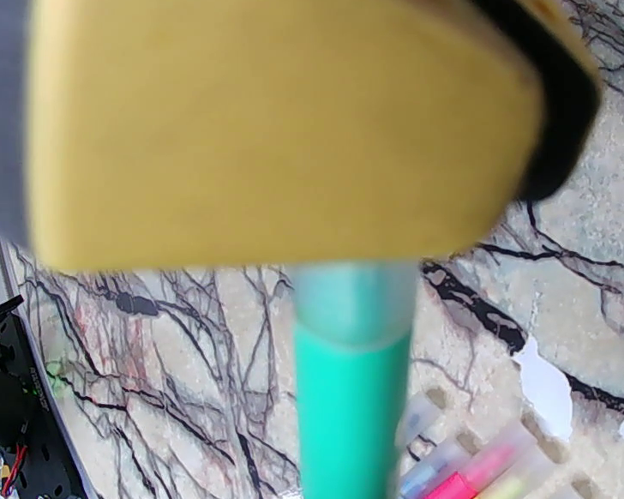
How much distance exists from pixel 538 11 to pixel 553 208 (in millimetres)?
244

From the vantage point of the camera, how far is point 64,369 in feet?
1.37

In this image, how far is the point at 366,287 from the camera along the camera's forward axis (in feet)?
0.20

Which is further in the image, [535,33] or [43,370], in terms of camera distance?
[43,370]

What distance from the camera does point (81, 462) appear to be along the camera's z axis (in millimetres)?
372

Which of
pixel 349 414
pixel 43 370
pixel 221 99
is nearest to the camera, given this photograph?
pixel 221 99

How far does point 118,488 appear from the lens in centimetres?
34.6

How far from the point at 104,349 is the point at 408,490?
25.4cm

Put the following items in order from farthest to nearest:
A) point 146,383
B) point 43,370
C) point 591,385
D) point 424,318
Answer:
point 43,370 > point 146,383 > point 424,318 > point 591,385

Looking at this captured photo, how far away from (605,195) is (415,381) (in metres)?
0.13

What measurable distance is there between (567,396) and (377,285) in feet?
0.71

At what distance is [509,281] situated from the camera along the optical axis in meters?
0.27

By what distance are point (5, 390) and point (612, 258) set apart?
41.9cm

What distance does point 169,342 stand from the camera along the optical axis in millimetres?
371

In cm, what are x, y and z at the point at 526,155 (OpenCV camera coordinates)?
(1.7, -0.7, 4.2)

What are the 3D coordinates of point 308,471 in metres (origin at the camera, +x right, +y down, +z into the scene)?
(-0.001, 0.030, 0.075)

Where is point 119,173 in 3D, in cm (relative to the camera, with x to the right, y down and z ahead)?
(-1.3, -0.5, 3.8)

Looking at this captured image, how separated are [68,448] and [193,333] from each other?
147mm

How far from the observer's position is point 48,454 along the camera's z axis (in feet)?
1.26

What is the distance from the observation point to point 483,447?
24.4cm

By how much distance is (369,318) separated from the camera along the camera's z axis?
62mm

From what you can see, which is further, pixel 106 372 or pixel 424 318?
pixel 106 372

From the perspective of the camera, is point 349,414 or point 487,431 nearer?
point 349,414
